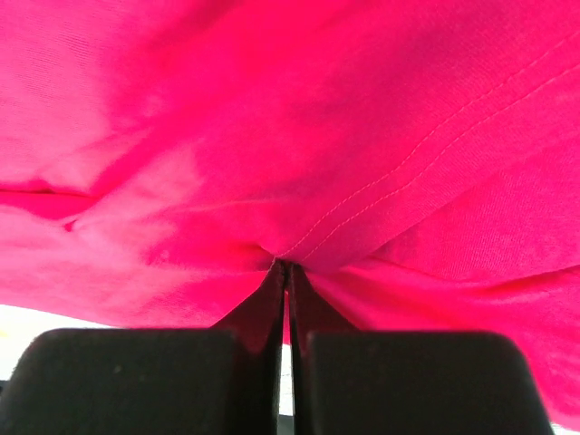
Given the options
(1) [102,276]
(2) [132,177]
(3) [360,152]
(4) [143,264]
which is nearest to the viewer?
(3) [360,152]

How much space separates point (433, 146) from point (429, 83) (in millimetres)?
17

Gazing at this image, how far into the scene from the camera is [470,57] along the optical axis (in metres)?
0.09

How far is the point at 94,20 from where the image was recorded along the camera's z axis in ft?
0.31

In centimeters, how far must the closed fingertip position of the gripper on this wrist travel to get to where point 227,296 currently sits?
3.0

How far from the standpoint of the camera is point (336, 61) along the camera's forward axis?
92 mm

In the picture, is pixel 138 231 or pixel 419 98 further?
pixel 138 231

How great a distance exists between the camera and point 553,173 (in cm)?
10.1

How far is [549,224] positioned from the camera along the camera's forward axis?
109mm

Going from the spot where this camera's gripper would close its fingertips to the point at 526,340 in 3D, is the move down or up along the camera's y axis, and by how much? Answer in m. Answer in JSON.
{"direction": "down", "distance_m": 0.028}

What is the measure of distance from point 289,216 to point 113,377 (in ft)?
0.31

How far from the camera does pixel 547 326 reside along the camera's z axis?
0.440 feet

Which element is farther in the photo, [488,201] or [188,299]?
[188,299]

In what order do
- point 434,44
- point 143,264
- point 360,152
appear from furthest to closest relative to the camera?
point 143,264 > point 360,152 > point 434,44

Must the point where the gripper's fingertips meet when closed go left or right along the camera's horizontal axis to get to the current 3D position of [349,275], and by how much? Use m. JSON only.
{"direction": "right", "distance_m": 0.024}

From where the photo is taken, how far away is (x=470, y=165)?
0.323 ft

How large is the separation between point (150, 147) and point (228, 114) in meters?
0.03

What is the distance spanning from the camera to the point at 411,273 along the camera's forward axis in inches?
5.10

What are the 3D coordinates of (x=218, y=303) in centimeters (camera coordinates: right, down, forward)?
(-3.2, 3.7, 16.1)

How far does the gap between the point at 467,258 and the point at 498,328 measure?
43mm

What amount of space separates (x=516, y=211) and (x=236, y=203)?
89mm

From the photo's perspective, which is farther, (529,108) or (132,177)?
(132,177)

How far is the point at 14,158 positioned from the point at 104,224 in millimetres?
41

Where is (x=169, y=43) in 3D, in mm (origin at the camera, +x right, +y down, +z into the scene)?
(-33, -49, 98)

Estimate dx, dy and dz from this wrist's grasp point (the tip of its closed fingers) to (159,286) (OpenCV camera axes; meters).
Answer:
(-0.060, 0.012, 0.018)

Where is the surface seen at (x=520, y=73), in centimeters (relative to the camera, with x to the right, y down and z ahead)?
(5.6, -3.6, 8.5)

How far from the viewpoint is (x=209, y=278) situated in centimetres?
15.2
